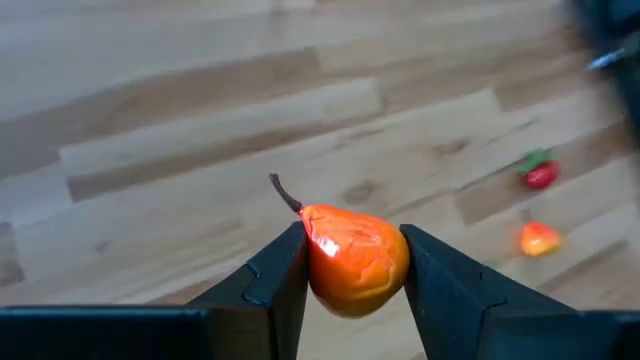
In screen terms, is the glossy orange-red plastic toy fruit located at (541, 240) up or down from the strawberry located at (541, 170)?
down
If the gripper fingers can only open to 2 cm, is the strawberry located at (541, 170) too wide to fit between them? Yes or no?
yes
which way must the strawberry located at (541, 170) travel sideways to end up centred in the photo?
left
